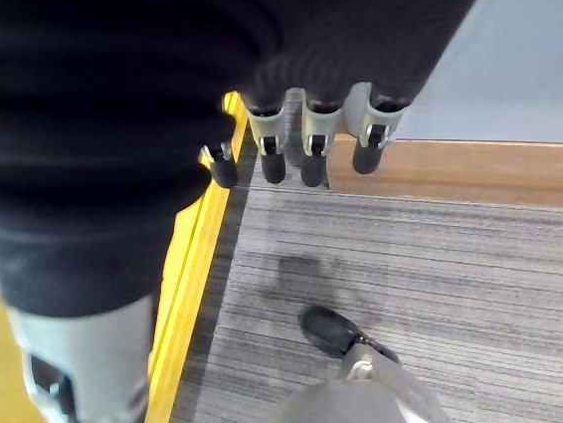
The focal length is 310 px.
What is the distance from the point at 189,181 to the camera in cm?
6.2

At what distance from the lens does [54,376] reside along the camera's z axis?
2.28 inches

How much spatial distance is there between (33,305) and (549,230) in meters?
0.71

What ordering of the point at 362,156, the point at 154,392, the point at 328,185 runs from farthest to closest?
the point at 328,185 → the point at 154,392 → the point at 362,156

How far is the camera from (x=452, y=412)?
483 mm

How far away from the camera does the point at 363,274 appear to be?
57.1cm

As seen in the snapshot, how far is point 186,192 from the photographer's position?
0.06 meters

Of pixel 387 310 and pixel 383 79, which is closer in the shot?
pixel 383 79

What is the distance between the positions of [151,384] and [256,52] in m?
0.45

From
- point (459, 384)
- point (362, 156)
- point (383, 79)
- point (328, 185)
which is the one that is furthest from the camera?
point (328, 185)

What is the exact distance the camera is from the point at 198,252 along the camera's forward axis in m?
0.45

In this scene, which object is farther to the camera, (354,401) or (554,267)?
(554,267)

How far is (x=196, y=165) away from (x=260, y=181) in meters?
0.62

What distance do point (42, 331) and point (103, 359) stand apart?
0.01 metres

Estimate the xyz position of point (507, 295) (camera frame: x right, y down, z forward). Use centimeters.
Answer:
(37.8, 14.0, 53.3)

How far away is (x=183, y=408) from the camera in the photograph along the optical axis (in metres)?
0.55

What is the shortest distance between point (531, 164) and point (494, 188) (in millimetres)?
82

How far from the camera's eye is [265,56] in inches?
2.97

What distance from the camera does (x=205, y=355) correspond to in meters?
0.57

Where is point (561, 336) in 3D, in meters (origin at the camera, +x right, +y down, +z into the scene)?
(0.443, 0.199, 0.500)

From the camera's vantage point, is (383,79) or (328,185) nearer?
(383,79)

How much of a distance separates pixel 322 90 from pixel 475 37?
279 mm

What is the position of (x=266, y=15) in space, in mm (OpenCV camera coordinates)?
(-3, -38, 64)
